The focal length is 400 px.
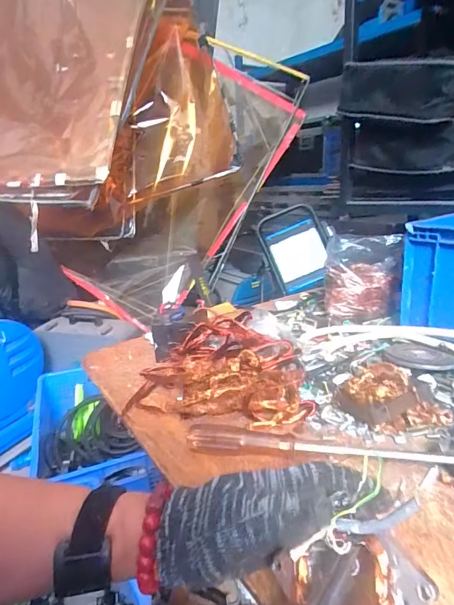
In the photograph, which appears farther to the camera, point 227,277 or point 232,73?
point 227,277

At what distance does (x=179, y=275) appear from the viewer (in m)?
1.769

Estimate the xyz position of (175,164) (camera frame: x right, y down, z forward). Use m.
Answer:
(-0.217, -0.577, 1.662)

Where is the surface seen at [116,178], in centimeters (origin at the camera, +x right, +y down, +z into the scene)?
(-45.9, -51.7, 165.6)

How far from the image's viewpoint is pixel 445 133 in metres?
0.938

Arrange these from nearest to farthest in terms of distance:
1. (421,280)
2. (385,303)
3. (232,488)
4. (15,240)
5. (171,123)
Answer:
(232,488), (421,280), (385,303), (15,240), (171,123)

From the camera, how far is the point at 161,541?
26.3cm

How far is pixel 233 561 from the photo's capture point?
24.7 centimetres

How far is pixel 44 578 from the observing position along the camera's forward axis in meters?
0.261

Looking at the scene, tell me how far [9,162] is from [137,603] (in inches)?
53.70

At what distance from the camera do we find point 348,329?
66.9 cm

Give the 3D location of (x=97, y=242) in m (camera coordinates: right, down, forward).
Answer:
(-0.550, -0.255, 1.689)

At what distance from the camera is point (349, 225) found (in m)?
1.257

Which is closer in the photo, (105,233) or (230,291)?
(105,233)

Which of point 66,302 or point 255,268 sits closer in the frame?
point 66,302

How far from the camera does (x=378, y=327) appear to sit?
644 millimetres

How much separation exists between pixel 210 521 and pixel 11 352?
1410 millimetres

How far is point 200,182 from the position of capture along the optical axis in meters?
1.553

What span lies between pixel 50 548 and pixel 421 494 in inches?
12.00

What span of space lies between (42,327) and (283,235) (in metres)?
1.135

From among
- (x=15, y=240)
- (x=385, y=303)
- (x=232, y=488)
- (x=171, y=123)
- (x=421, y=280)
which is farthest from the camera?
(x=171, y=123)

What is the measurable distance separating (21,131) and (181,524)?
1413mm

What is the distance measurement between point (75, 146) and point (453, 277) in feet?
3.719
